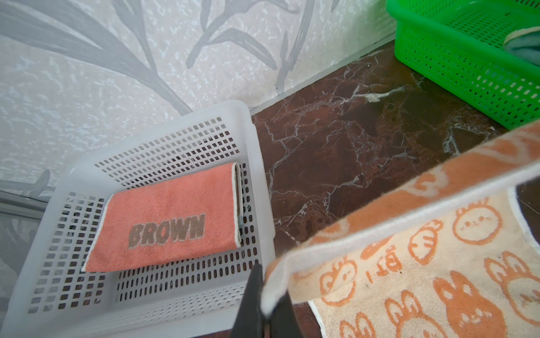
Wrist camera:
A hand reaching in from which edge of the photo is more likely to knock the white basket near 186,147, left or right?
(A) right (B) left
B
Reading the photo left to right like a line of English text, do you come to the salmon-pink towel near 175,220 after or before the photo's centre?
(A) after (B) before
B
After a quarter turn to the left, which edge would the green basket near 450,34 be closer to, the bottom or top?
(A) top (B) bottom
A
